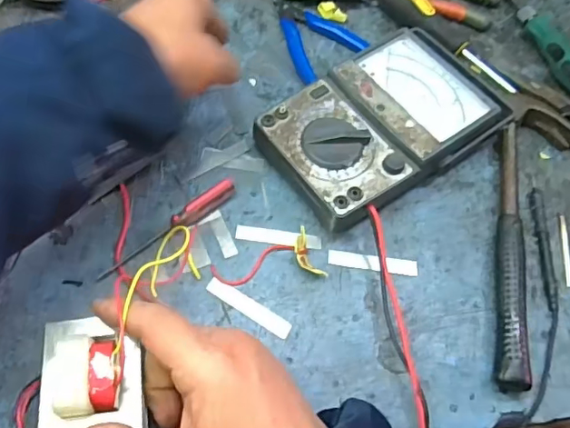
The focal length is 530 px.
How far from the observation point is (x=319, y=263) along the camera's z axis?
1.328 feet

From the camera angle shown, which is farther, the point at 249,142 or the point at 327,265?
the point at 249,142

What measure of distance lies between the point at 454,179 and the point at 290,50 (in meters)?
0.189

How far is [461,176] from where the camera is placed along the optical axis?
0.455m

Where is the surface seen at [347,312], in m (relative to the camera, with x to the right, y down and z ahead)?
(0.044, 0.070, 0.393)

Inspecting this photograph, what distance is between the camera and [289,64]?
19.57 inches

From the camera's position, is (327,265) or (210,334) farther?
(327,265)

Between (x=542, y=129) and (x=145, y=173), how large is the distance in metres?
0.346

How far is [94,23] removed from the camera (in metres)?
0.269

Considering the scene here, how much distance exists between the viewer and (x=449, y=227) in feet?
1.423

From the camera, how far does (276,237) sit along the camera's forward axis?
411mm

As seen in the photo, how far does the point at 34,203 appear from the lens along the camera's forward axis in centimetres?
25.7

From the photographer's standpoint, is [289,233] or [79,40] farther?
[289,233]

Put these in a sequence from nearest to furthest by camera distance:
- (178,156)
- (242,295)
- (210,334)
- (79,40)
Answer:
(79,40) < (210,334) < (242,295) < (178,156)

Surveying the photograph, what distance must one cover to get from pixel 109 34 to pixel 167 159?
0.175 meters

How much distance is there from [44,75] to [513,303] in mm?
335

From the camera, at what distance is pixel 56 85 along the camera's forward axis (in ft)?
0.810

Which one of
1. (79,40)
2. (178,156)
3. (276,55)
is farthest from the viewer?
(276,55)

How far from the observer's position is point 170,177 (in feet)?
1.404

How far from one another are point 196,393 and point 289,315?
4.82 inches

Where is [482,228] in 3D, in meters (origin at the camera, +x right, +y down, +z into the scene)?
(0.155, 0.011, 0.437)

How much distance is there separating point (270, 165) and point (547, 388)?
0.820 ft

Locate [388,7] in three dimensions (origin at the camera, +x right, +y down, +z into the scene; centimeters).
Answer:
(10.3, -20.8, 53.5)
